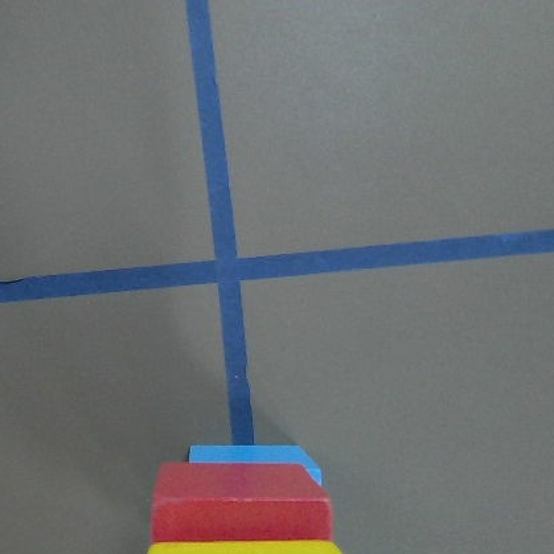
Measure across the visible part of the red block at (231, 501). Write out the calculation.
Physical size ~ 4.9 cm
Edge pixels: (152, 503), (329, 500)
Size in the image = sqrt((329 - 152)**2 + (503 - 500)**2) = 177 px
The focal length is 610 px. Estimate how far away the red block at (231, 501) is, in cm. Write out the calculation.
Depth = focal length * physical size / size in the image = 610 * 4.9 / 177 = 16.9 cm
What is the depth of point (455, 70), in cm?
27.1
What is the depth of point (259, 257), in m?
0.27
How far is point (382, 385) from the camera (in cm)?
26.9
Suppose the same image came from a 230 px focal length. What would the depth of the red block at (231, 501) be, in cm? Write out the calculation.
Depth = focal length * physical size / size in the image = 230 * 4.9 / 177 = 6.4 cm
